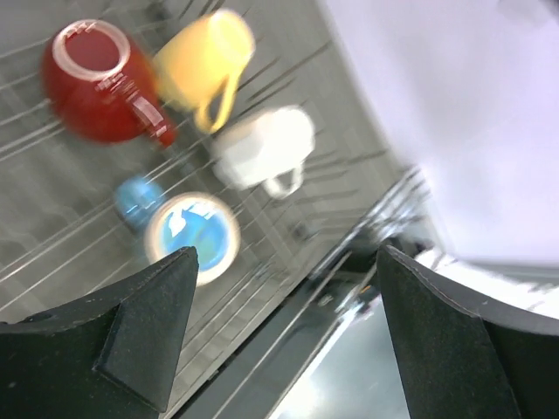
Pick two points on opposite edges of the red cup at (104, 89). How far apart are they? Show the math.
Real size ≈ 9.8 cm
Edges: (53, 109), (152, 72)
Size in the image = √((152 - 53)² + (109 - 72)²) = 106 px
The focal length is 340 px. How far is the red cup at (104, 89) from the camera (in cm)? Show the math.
Distance = focal length · real size / size in the image = 340 · 9.8 / 106 = 31.4 cm
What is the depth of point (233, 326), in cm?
49.9
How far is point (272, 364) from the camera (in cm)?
53.4
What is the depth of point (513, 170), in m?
0.657
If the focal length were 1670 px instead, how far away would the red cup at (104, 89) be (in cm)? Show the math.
Distance = focal length · real size / size in the image = 1670 · 9.8 / 106 = 154.4 cm
